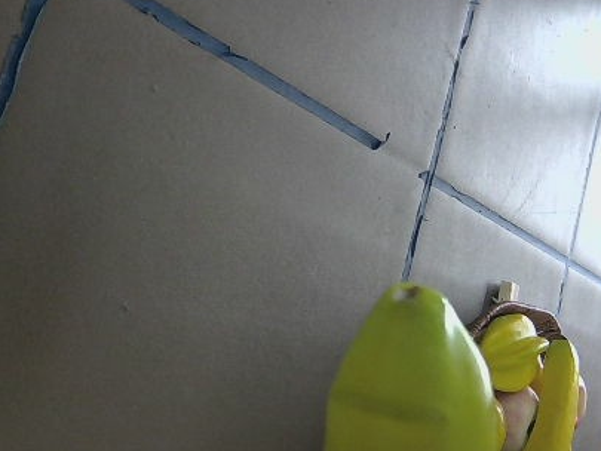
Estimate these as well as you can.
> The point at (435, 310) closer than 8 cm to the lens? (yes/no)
no
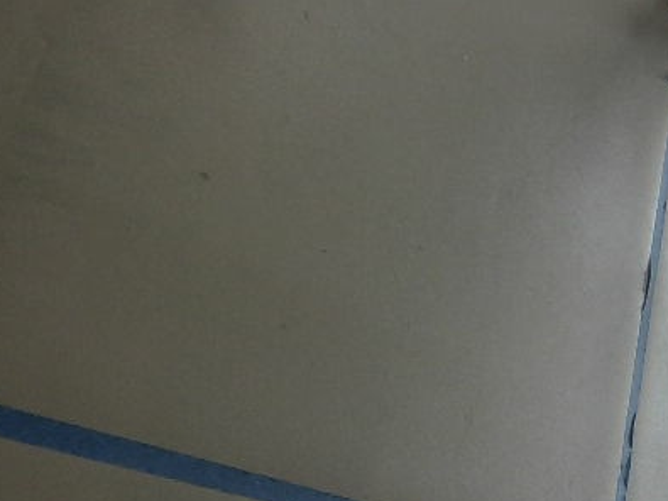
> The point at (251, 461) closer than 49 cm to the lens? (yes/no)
yes
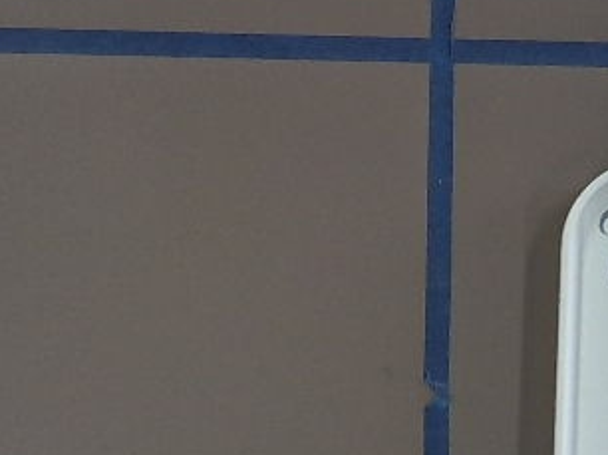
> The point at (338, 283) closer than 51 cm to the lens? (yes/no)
yes
